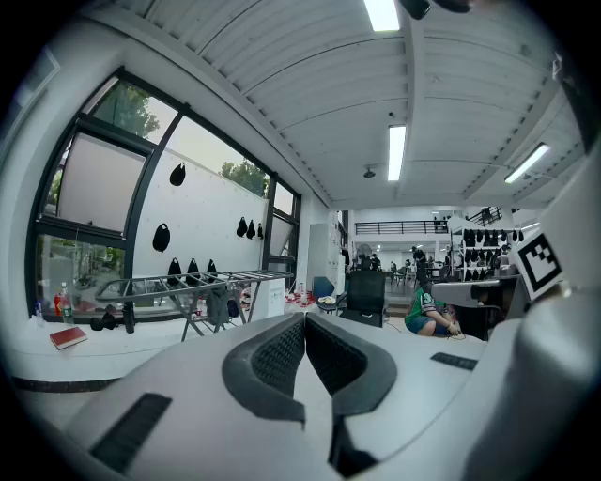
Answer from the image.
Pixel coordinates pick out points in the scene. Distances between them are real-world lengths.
The vector from the spot at pixel 396,235 to the spot at pixel 413,164 has a length of 568 cm.
Looking at the spot at pixel 311,225 and the spot at pixel 289,129, what sits nearer the lens is the spot at pixel 289,129.
In this image, the depth of the spot at pixel 302,193 is roughly 309 cm.
With the spot at pixel 413,164 set to zero depth, the spot at pixel 396,235 sits at 473 cm.
The range from the camera to the spot at pixel 253,293 is 146 cm.
